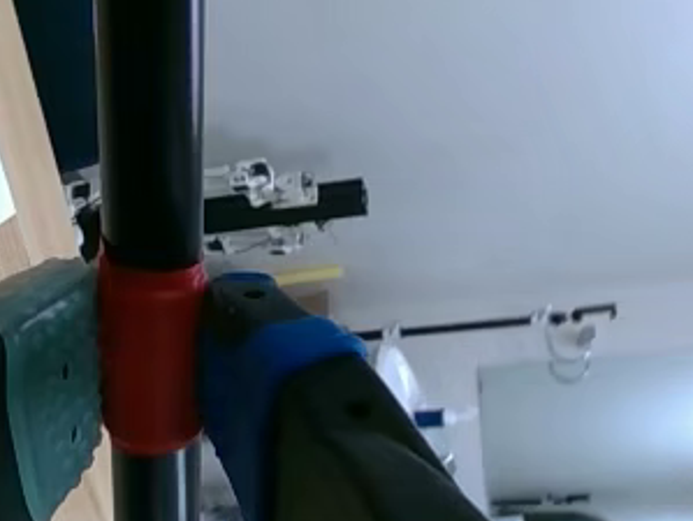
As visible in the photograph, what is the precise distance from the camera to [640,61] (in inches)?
68.80

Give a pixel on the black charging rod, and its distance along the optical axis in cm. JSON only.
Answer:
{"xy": [147, 75], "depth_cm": 9.9}

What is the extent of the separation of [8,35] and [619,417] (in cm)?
219.4

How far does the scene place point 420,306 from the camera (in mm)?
2598

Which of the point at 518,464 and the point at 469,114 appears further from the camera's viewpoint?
the point at 518,464

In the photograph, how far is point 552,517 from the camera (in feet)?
8.38

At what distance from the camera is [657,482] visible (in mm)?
2507

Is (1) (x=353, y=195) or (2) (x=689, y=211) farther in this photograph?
(2) (x=689, y=211)

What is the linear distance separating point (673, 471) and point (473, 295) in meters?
0.69

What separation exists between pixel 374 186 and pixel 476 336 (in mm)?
615

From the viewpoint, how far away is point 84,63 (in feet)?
2.19

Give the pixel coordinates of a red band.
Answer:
(149, 355)

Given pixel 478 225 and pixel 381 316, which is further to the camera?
pixel 381 316

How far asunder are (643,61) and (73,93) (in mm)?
1337

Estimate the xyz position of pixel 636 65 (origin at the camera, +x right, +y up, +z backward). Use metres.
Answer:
(0.532, 0.361, -1.760)

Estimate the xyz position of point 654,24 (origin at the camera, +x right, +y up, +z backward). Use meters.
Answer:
(0.535, 0.415, -1.667)

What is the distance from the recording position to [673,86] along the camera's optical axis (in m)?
1.80

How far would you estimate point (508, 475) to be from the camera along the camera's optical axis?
2.56 m

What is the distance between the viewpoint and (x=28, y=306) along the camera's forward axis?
10.2cm
